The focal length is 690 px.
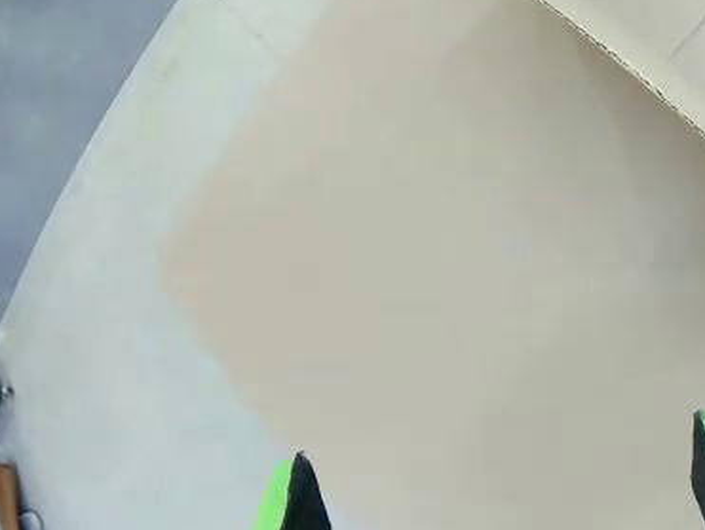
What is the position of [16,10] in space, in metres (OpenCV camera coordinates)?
(-1.319, -0.951, 2.309)

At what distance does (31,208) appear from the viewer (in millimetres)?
2245

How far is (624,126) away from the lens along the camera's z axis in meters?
0.484

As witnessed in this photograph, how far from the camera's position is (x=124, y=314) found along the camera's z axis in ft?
6.586

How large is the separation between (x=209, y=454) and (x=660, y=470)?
5.133 feet

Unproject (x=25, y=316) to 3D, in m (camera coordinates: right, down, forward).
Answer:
(-1.182, 0.190, 2.289)

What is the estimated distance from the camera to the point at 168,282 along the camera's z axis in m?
0.718

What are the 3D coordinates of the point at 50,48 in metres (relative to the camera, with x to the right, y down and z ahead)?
(-1.082, -0.742, 2.187)

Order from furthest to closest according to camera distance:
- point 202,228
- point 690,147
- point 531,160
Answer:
point 202,228 → point 531,160 → point 690,147

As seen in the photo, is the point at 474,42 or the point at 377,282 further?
the point at 377,282

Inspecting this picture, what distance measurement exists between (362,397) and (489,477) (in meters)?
0.134

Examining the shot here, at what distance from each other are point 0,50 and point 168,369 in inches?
57.68

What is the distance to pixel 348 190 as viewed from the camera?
0.602 metres

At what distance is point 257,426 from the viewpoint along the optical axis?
1.769 m

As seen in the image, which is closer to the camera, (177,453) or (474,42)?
(474,42)

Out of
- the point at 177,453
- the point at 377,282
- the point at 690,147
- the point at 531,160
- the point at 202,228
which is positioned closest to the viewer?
the point at 690,147

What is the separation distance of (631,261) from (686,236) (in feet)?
0.152

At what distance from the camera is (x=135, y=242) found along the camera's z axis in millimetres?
1971

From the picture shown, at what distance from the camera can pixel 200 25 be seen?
71.98 inches

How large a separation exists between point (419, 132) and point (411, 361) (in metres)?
0.195

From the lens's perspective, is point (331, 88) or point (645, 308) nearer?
point (645, 308)

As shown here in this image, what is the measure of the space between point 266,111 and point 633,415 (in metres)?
0.425

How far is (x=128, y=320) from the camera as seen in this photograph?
2002 millimetres
